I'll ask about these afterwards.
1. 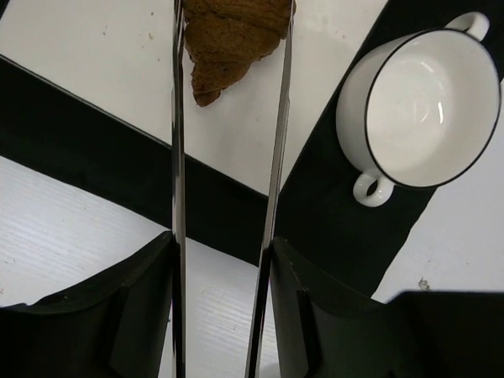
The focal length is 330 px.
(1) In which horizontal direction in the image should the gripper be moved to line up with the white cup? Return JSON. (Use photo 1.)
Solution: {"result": "right"}
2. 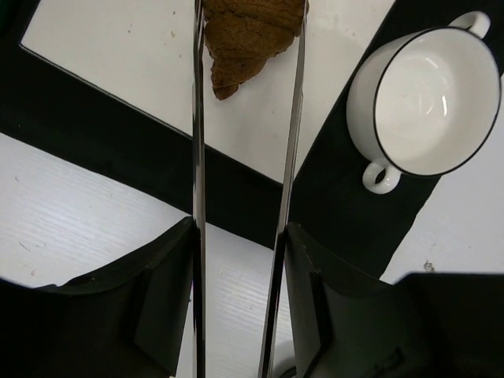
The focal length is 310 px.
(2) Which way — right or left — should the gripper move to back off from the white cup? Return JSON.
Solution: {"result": "left"}
